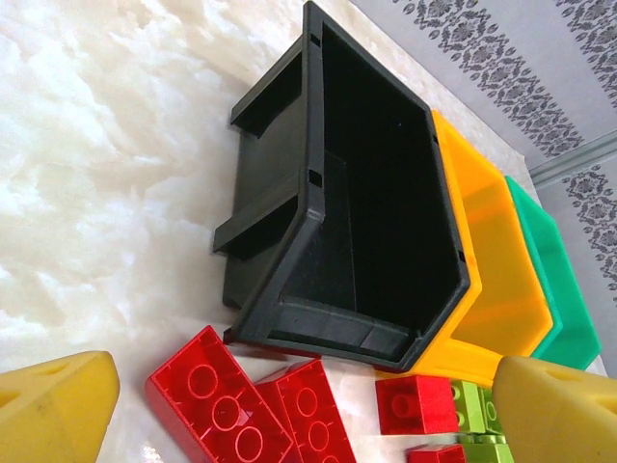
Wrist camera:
- With col = int(2 * x / width), which index would the orange-yellow bin at (x=482, y=241) get, column 1 or column 0?
- column 1
- To set a sponge in the same half of the image as the part of the orange-yellow bin at (x=482, y=241), should the robot put it in the right or left half?
- right
